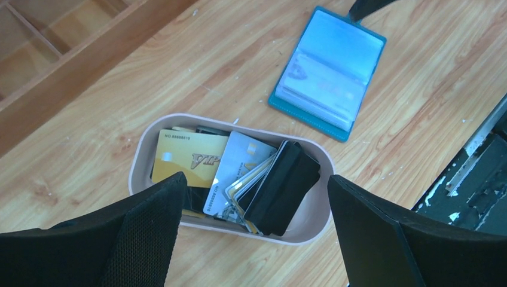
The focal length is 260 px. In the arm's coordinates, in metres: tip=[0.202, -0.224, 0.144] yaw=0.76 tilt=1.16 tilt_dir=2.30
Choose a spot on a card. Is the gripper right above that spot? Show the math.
Card: at (189, 153)
Spot straight below the gripper: (248, 194)
Gap right in the picture ≈ -0.060 m
Gap up in the picture ≈ 0.039 m
Picture right, in the arm's axes = (cos(yaw), sin(yaw)) = (cos(0.76), sin(0.76)) = (0.725, 0.689)
Picture up, in the arm's axes = (-sin(yaw), cos(yaw)) = (-0.689, 0.725)
Move = gap right × picture right + gap up × picture up = -0.060 × (0.725, 0.689) + 0.039 × (-0.689, 0.725) = (-0.070, -0.013) m
Target = tip + move = (0.202, -0.224) + (-0.070, -0.013) = (0.132, -0.237) m
Length of the move = √((-0.070)² + (-0.013)²) = 0.071 m
Lined up (within 0.02 m)? 0.071 ≥ 0.02, so no
